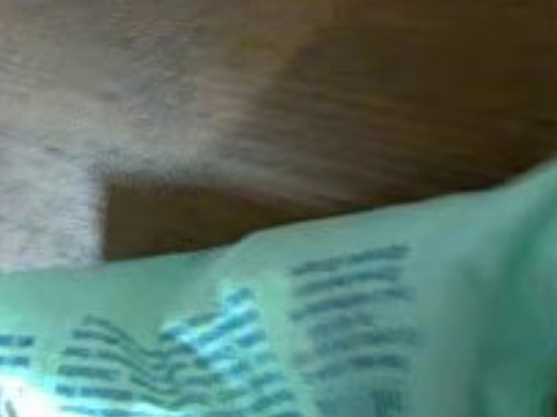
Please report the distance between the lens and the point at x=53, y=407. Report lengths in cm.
Approx. 13.2 centimeters.
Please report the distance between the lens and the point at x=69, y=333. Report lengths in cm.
Approx. 13.0 centimeters.
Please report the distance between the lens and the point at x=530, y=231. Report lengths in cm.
Approx. 9.8 centimeters.
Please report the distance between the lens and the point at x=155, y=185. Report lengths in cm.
Approx. 14.4 centimeters.
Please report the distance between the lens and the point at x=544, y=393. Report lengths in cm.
Approx. 10.6 centimeters.
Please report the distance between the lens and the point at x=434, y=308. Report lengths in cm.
Approx. 9.8 centimeters.
